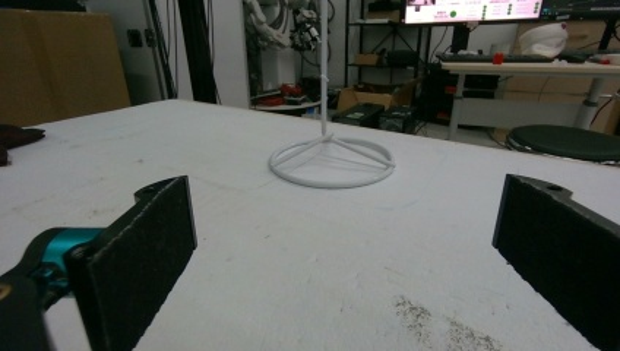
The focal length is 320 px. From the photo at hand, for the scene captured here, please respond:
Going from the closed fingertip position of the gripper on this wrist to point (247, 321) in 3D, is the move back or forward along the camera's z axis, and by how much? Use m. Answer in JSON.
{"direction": "forward", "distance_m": 0.049}

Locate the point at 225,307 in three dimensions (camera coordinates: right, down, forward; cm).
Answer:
(-4.5, 7.1, 16.9)

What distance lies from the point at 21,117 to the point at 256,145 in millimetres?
1853

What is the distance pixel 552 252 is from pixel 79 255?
0.098 metres

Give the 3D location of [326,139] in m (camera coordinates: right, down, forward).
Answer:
(0.022, -0.045, 0.409)

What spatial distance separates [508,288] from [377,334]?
8.3 centimetres

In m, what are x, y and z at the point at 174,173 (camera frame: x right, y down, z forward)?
(-0.142, -0.002, 0.332)

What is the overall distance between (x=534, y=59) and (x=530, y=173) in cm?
130.1

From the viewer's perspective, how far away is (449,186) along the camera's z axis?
29.3 centimetres

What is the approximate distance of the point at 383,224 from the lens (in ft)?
0.783

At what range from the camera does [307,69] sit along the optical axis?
3727 mm

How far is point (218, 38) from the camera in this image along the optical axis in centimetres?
253.3

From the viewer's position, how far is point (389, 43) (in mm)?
3314

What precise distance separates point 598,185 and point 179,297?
360 millimetres

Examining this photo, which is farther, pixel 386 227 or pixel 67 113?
pixel 67 113

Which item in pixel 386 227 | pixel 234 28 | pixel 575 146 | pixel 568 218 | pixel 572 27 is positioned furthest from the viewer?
pixel 234 28

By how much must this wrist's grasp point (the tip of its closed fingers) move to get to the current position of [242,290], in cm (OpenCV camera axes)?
(-4.7, 5.9, 6.8)

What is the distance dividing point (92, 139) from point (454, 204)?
0.467 meters

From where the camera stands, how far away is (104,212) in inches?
10.27

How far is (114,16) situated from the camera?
2.224m

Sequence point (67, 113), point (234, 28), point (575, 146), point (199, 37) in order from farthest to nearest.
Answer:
point (234, 28), point (67, 113), point (199, 37), point (575, 146)

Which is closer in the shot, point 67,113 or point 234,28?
point 67,113

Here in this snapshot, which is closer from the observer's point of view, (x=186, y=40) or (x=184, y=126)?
(x=184, y=126)

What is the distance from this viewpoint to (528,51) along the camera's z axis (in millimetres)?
1436

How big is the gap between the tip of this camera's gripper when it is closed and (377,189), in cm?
18.5

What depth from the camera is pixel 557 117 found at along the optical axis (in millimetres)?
1550

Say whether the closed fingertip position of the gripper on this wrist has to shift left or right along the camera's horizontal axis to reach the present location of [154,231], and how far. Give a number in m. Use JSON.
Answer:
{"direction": "left", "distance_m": 0.044}
